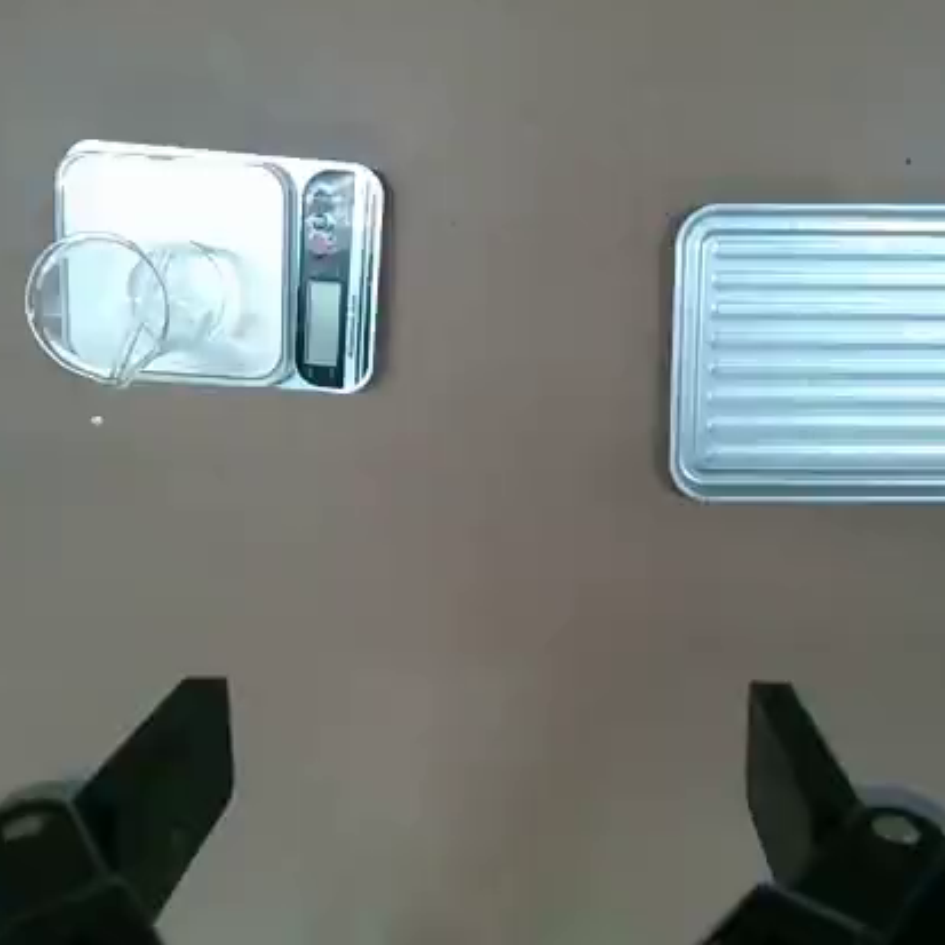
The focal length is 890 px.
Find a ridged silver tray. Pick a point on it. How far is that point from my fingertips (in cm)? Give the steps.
Where the fingertips would meet: at (494, 696), depth ≈ 15.6 cm
Ridged silver tray: at (866, 348), depth ≈ 59.6 cm
Ahead = object depth - fingertip depth = 59.6 - 15.6 = 44.0 cm
Right of the fingertips ≈ 22.7 cm
Down from the fingertips ≈ -9.1 cm
Distance = sqrt(ahead^2 + right^2 + down^2) = sqrt(44.0^2 + 22.7^2 + (-9.1)^2) = 50.3 cm
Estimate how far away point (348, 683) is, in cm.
64.1
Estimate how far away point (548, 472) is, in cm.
61.4
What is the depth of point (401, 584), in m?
0.63
